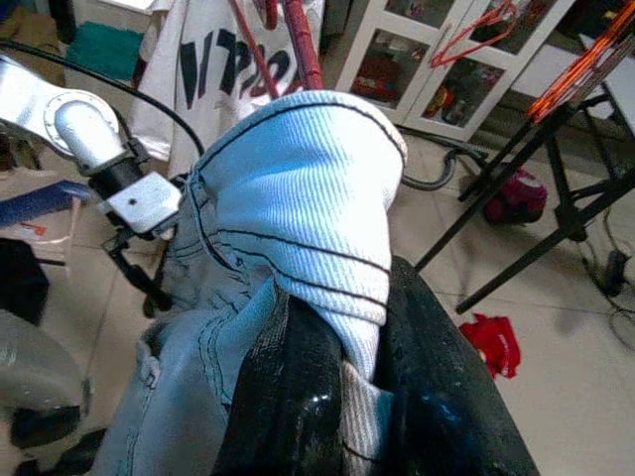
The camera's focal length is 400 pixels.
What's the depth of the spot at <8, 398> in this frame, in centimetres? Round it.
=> 49 cm
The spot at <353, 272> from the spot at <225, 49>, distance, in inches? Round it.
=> 27 in
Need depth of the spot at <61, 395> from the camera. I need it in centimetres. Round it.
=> 55 cm
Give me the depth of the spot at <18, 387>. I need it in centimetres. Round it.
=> 48 cm
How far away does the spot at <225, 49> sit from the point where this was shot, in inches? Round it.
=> 26 in
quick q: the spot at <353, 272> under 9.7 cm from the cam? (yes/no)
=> yes
